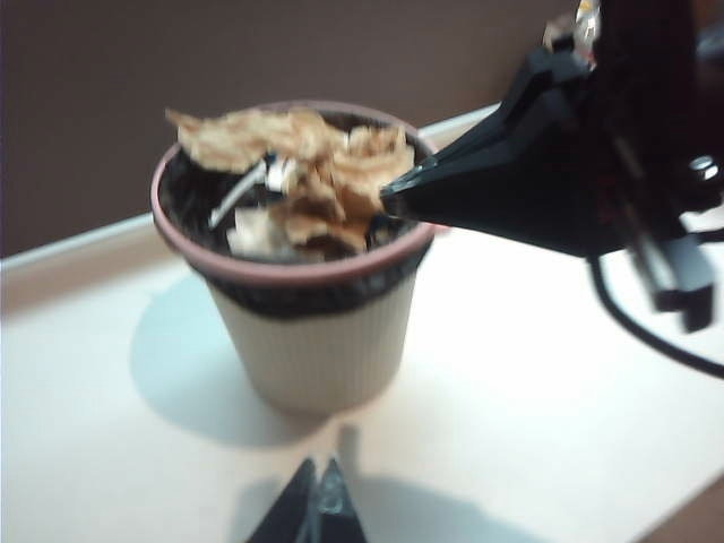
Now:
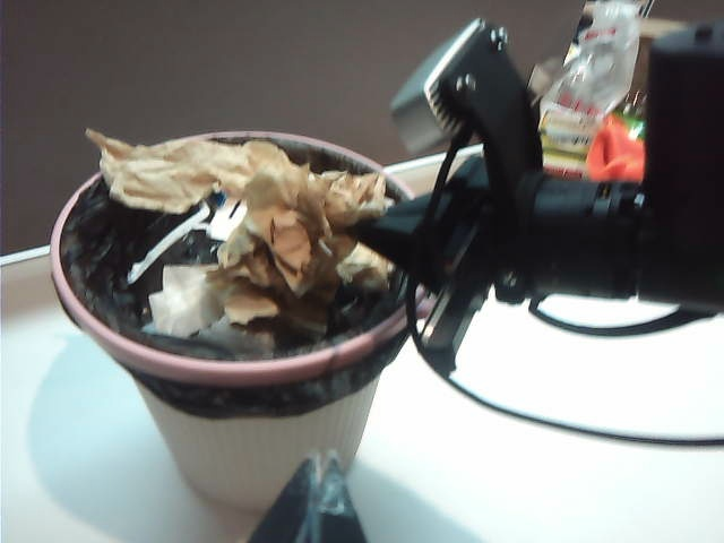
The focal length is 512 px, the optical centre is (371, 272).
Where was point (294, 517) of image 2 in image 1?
on the gripper
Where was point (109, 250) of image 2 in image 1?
[193, 202]
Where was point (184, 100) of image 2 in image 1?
[231, 85]
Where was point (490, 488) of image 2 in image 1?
[516, 394]
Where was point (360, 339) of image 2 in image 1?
[394, 248]
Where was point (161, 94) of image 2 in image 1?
[211, 82]
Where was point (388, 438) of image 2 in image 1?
[426, 359]
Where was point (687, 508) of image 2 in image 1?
[695, 404]
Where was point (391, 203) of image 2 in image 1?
[412, 148]
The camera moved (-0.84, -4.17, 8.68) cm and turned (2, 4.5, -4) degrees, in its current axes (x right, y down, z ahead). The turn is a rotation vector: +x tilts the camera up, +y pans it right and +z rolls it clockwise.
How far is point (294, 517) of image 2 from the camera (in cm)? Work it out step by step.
In image 1: it moves with the camera, so can't triangulate
Depth by eye ≈ 8.1 cm
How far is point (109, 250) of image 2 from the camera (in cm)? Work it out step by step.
In image 1: (193, 202)
Lens distortion: small
With the camera's turn undone = (193, 202) rotated by (-2, -4.5, 4) degrees = (152, 204)
Parallax in y = 204 - 250 = -46 px
Pixels from centre = 204 - 272 = -68 px
Depth = (focal length × move down - pixels from centre × move ahead) / parallax = (512 × (-4.17) - (-68) × 8.68) / (-46) = (-2135.04 - (-590.24)) / (-46) = -1544.8 / (-46) = 33.6 cm
